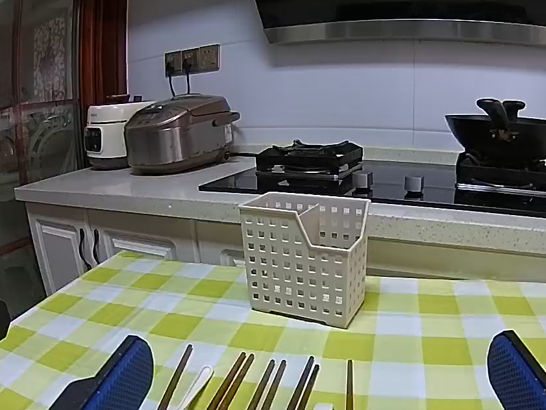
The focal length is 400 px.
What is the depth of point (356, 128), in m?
1.217
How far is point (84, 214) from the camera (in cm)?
94.4
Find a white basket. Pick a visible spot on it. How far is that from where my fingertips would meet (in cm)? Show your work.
Where the fingertips would meet: at (325, 338), depth ≈ 12.9 cm
White basket: at (302, 244), depth ≈ 47.6 cm
Ahead = object depth - fingertip depth = 47.6 - 12.9 = 34.7 cm
Right of the fingertips ≈ -2.4 cm
Down from the fingertips ≈ -1.6 cm
Straight-line distance = √(ahead² + right² + down²) = √(34.7² + (-2.4)² + (-1.6)²) = 34.8 cm
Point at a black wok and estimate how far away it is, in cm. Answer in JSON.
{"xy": [497, 136], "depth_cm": 71.1}
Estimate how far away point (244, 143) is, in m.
1.369
